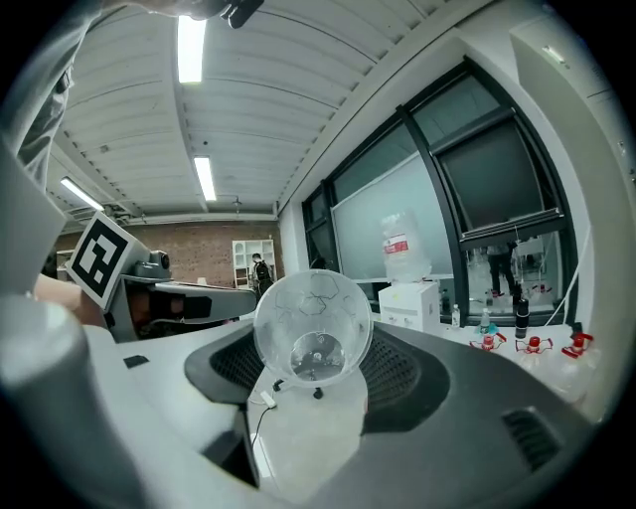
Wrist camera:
* **the surface at <329, 324> depth (from camera) (m):** 0.09
* **camera-to-surface at <380, 181> distance (m):** 1.65
* **viewer distance to the surface at <301, 207> (m):** 3.45
* **the surface at <267, 218> depth value (m):** 3.88
* **camera proximity the surface at <377, 265> vs the surface at <310, 176>:** surface at <377, 265>
* **the surface at <247, 264> camera distance (m):** 3.45
* **distance from the surface at <301, 207> to the surface at <329, 324> (m):** 3.54
